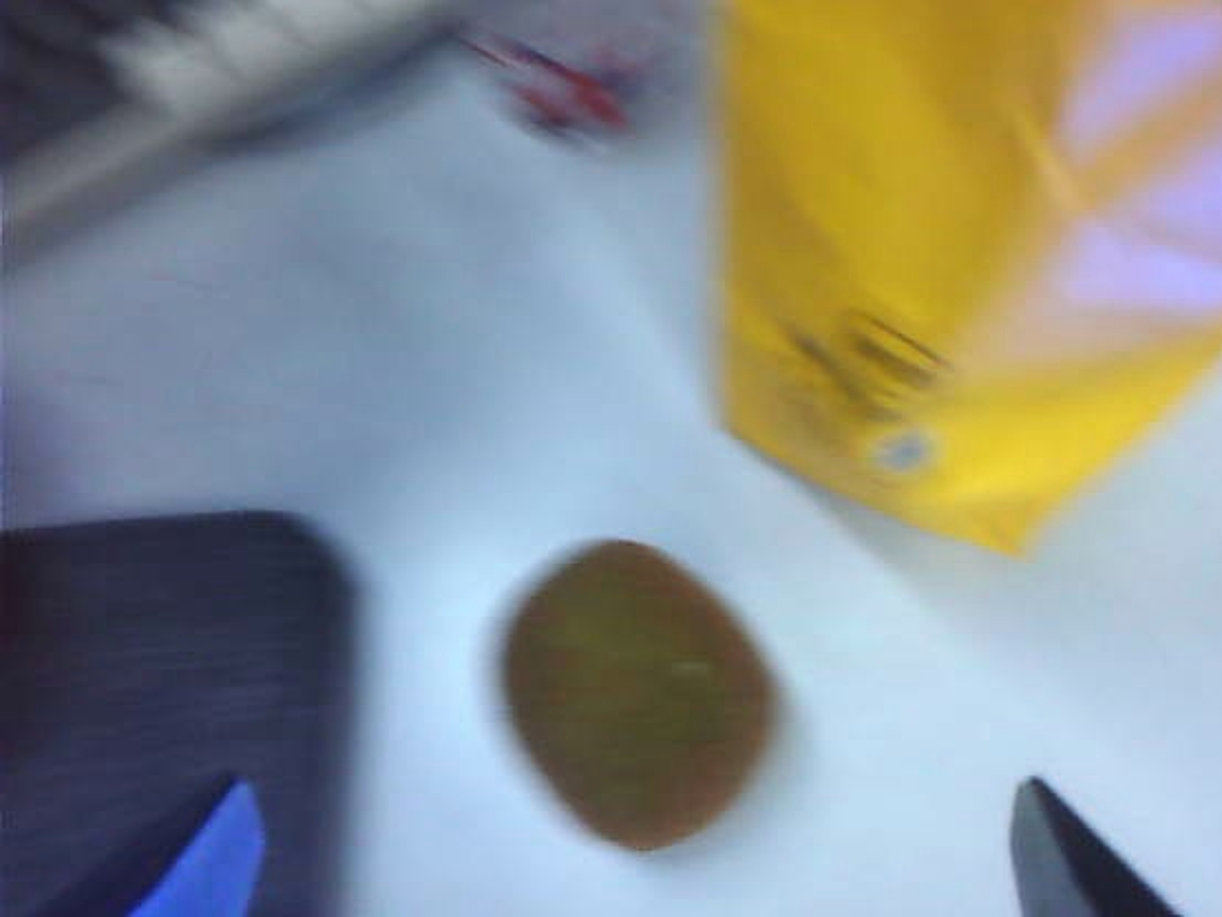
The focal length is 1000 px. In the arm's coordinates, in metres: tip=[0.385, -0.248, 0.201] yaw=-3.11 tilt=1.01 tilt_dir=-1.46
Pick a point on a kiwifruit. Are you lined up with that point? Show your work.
Kiwifruit: at (637, 692)
Spot straight below the gripper: (763, 883)
Offset right in the picture ≈ -0.024 m
Offset up in the picture ≈ 0.034 m
Picture right, in the arm's axes = (cos(yaw), sin(yaw)) = (cos(-3.11), sin(-3.11)) = (-1.000, -0.032)
Picture up, in the arm's axes = (-sin(yaw), cos(yaw)) = (0.032, -1.000)
Move = offset right × picture right + offset up × picture up = -0.024 × (-1.000, -0.032) + 0.034 × (0.032, -1.000) = (0.025, -0.033) m
Target = tip + move = (0.385, -0.248) + (0.025, -0.033) = (0.410, -0.281) m
Length of the move = √(0.025² + (-0.033)²) = 0.041 m
Lined up (within 0.02 m)? 0.041 ≥ 0.02, so no
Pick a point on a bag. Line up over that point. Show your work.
Bag: at (929, 188)
Spot straight below the gripper: (763, 883)
Offset right in the picture ≈ 0.035 m
Offset up in the picture ≈ 0.079 m
Picture right, in the arm's axes = (cos(yaw), sin(yaw)) = (cos(-3.11), sin(-3.11)) = (-1.000, -0.032)
Picture up, in the arm's axes = (-sin(yaw), cos(yaw)) = (0.032, -1.000)
Move = offset right × picture right + offset up × picture up = 0.035 × (-1.000, -0.032) + 0.079 × (0.032, -1.000) = (-0.032, -0.080) m
Target = tip + move = (0.385, -0.248) + (-0.032, -0.080) = (0.353, -0.328) m
Length of the move = √((-0.032)² + (-0.080)²) = 0.086 m
Lined up before the move (within 0.02 m)? 0.086 ≥ 0.02, so no
